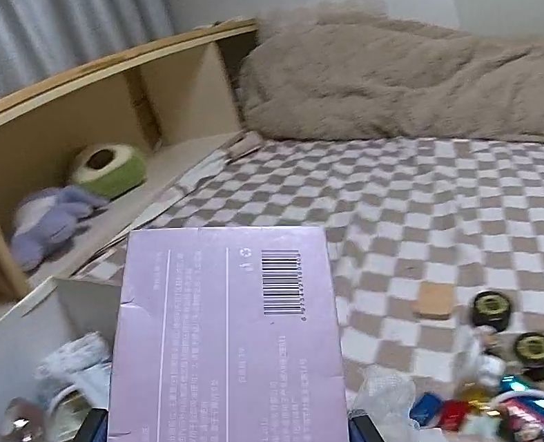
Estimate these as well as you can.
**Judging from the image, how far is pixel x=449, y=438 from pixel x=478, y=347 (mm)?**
84 mm.

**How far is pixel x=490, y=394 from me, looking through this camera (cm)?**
30.6 cm.

